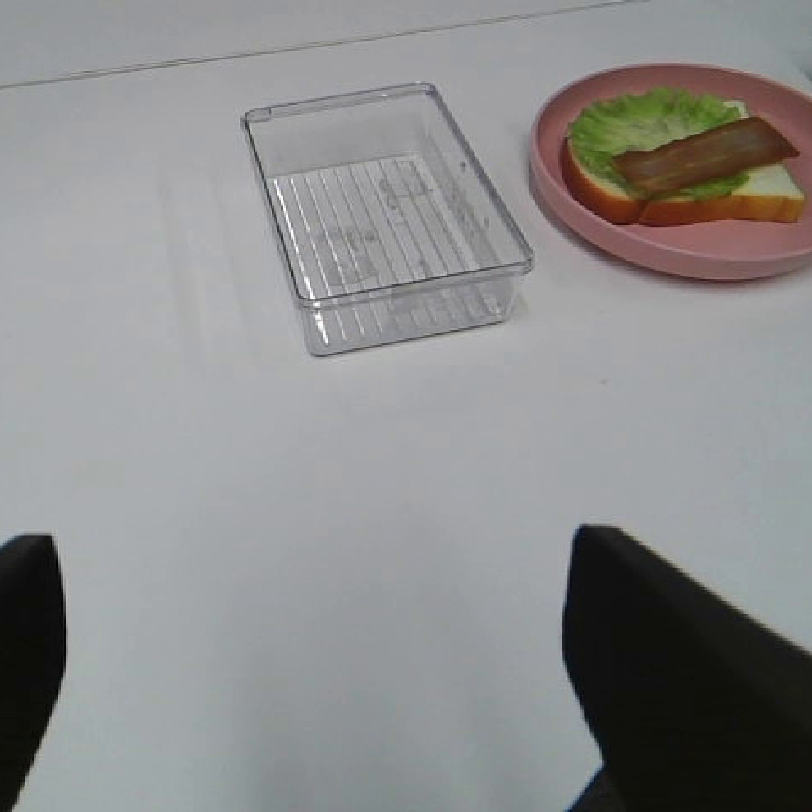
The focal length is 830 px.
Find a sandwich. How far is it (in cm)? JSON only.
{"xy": [665, 156], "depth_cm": 53.7}
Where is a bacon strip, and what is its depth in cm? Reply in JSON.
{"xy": [741, 144], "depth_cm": 54.1}
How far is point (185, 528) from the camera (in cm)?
40.3
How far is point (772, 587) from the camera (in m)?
0.377
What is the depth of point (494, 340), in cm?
48.0
